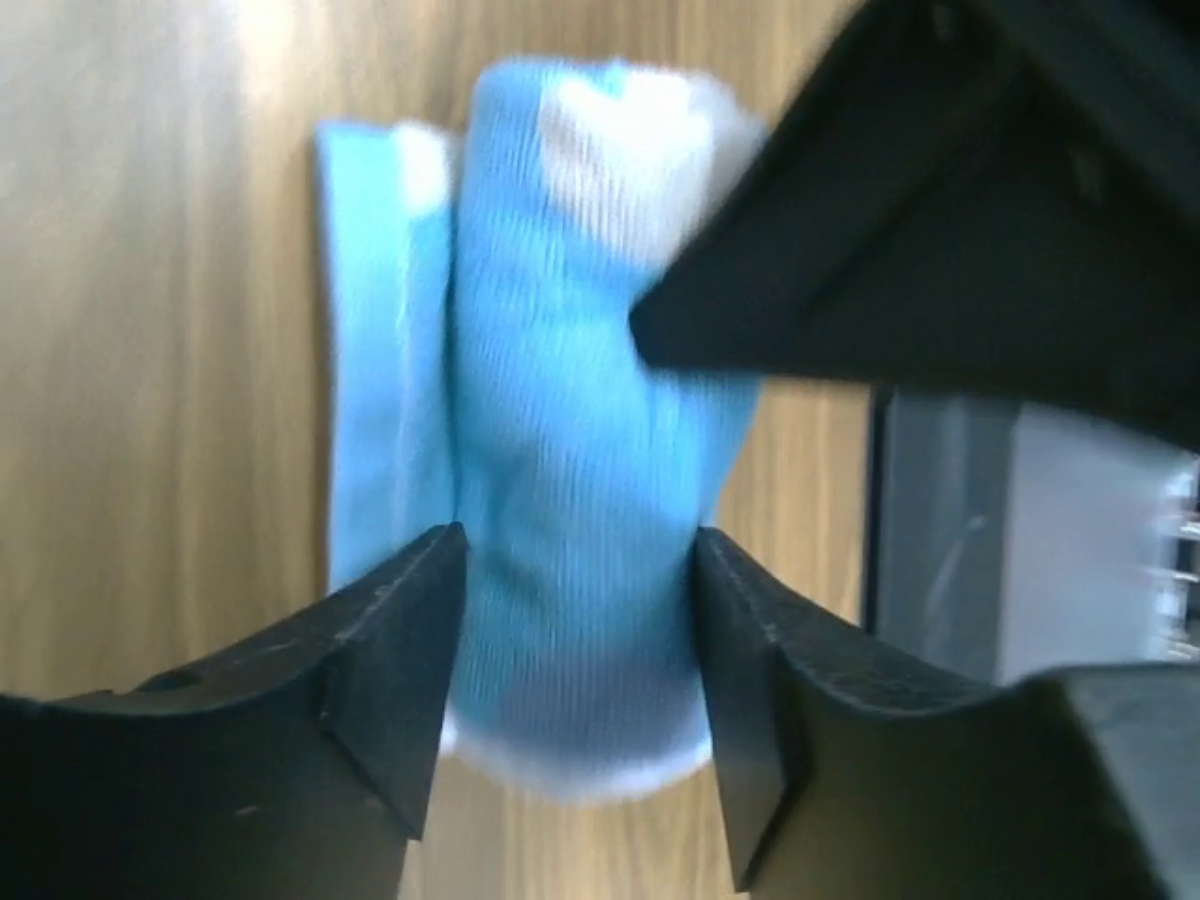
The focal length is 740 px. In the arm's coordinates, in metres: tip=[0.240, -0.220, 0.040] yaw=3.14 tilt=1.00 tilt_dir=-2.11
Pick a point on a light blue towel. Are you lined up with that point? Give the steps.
Light blue towel: pixel (593, 458)
Where the gripper would land if it went straight down: (576, 540)
Error right in the image ≈ -0.008 m (measured in the arm's xy plane; from this camera angle, the point appears right of the landing spot)
Error up in the image ≈ 0.018 m
Image right, in the arm's axes = (cos(yaw), sin(yaw)) = (cos(3.14), sin(3.14)) = (-1.000, 0.002)
Image up, in the arm's axes = (-sin(yaw), cos(yaw)) = (-0.002, -1.000)
Move = error right × image right + error up × image up = -0.008 × (-1.000, 0.002) + 0.018 × (-0.002, -1.000) = (0.008, -0.018) m
Target = tip + move = (0.240, -0.220) + (0.008, -0.018) = (0.248, -0.238) m
Length of the move = √(0.008² + (-0.018)²) = 0.01970 m
Lined up (within 0.02 m)? 0.01970 < 0.02, so yes
